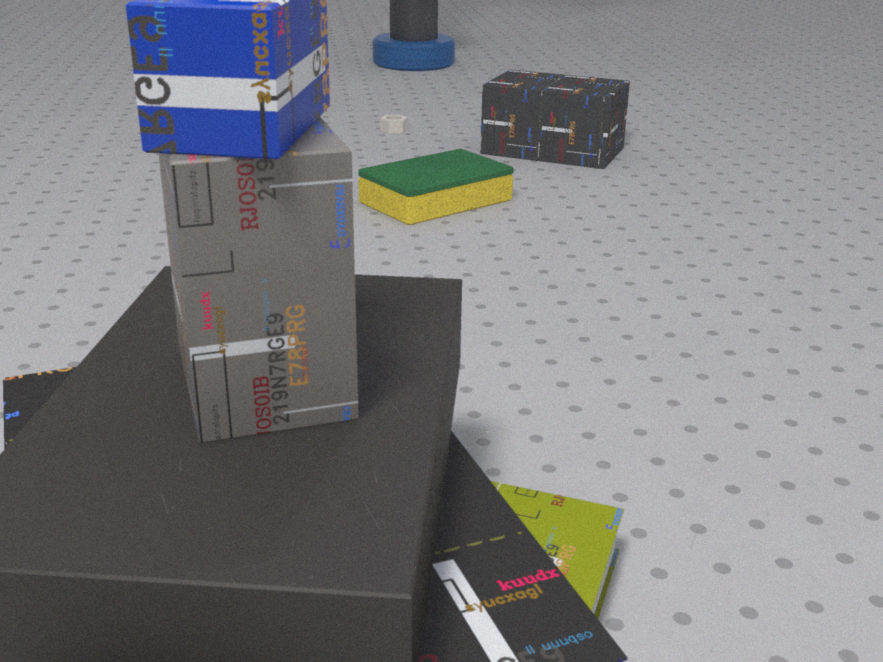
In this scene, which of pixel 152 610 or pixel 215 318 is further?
pixel 215 318

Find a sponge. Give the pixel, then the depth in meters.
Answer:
[435, 185], 0.797 meters

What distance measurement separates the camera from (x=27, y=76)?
128.0 centimetres

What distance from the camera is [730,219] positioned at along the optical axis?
82.2 cm

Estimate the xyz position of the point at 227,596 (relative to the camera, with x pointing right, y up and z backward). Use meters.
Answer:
(-0.055, -0.068, -0.260)

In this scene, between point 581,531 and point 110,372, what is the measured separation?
0.633 feet

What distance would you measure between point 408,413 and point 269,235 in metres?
0.080

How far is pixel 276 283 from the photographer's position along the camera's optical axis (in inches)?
11.93

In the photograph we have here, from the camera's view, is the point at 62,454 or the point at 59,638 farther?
the point at 62,454

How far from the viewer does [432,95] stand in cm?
121.6

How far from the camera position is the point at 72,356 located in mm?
587

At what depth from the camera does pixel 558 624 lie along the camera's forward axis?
0.308 m

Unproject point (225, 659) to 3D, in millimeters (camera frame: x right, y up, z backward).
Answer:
(-58, -88, -269)

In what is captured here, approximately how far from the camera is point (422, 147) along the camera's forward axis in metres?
1.004

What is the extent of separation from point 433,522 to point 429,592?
0.022 meters

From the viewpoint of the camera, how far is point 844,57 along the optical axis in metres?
1.483

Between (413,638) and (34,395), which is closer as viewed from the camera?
(413,638)

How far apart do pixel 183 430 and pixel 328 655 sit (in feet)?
0.315
